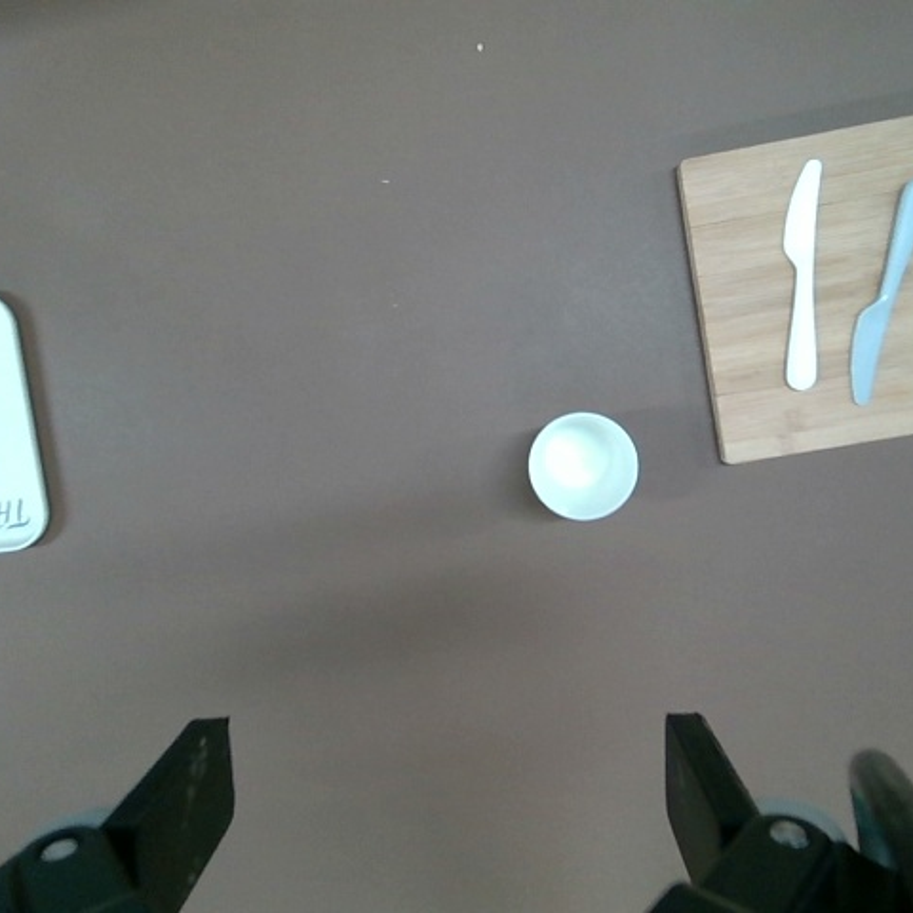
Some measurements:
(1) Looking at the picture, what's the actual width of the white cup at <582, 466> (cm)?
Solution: roughly 7.8 cm
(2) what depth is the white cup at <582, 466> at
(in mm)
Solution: It's 570 mm away.
